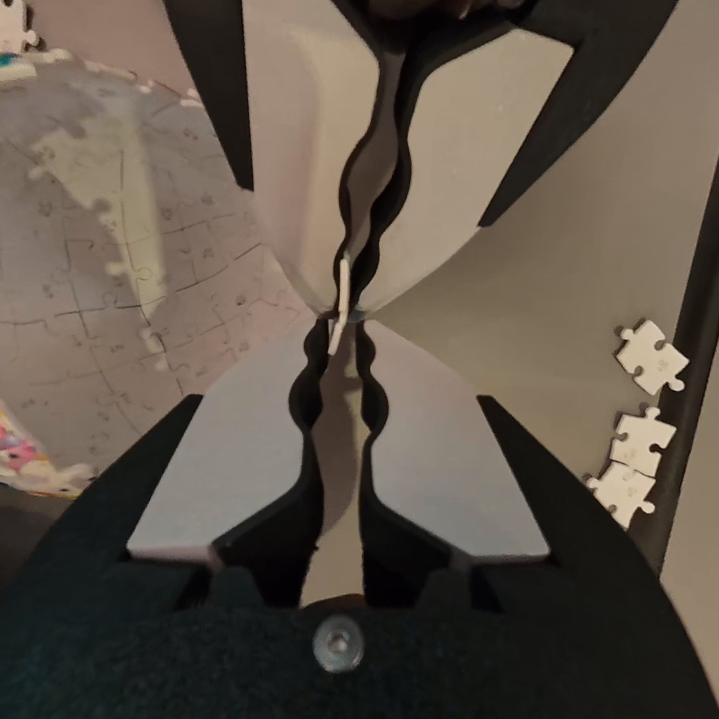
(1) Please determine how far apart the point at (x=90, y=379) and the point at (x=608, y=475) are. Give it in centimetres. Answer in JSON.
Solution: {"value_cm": 23.8}
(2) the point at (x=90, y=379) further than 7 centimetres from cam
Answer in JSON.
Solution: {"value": true}
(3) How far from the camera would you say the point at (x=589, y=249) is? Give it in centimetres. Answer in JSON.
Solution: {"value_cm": 20.9}
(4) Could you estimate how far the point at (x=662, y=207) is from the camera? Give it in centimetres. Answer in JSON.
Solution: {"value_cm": 20.8}
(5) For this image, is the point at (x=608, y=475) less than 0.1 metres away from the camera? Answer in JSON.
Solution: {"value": false}
